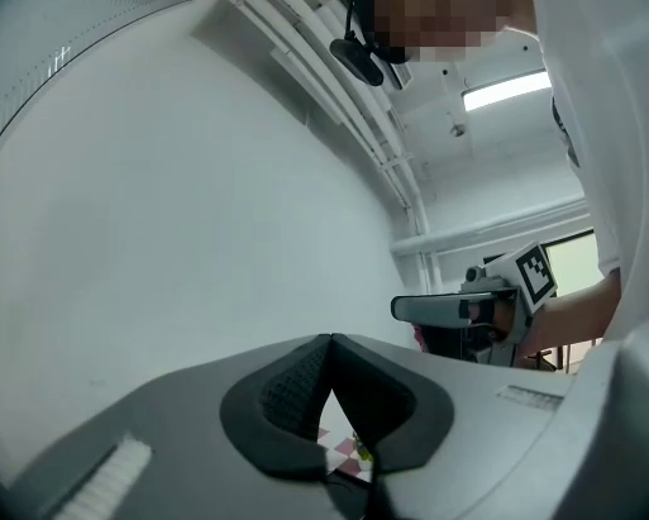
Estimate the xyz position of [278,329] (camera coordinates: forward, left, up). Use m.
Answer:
(0.768, 0.188, -0.290)

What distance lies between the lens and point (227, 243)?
0.629 meters

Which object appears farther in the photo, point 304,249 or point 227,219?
point 304,249

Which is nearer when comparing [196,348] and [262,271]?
[196,348]

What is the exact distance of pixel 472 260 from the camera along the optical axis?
198.1 cm

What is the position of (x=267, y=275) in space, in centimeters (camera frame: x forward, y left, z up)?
(75.4, 22.8, -6.3)

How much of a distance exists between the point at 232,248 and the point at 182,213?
20.4 centimetres

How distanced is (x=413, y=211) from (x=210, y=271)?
243.8 cm

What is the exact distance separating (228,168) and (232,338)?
2.019 feet

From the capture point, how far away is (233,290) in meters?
0.635

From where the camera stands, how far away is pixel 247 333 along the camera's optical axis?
0.658 meters

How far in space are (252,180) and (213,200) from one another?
0.663 ft

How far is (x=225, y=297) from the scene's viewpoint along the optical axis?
61.2 cm

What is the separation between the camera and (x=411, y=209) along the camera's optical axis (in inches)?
92.10

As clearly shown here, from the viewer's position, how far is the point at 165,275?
46.2 centimetres

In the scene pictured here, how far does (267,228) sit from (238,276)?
0.770 ft

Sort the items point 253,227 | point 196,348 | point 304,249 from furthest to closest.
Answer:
point 304,249, point 253,227, point 196,348

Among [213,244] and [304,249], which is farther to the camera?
[304,249]

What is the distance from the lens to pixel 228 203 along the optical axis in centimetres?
63.8

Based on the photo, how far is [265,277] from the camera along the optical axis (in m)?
0.745

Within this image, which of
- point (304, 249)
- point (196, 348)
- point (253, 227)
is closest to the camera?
point (196, 348)

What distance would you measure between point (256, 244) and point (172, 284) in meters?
0.329

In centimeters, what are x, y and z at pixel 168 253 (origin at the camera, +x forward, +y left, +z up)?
(47.4, 45.3, 0.9)
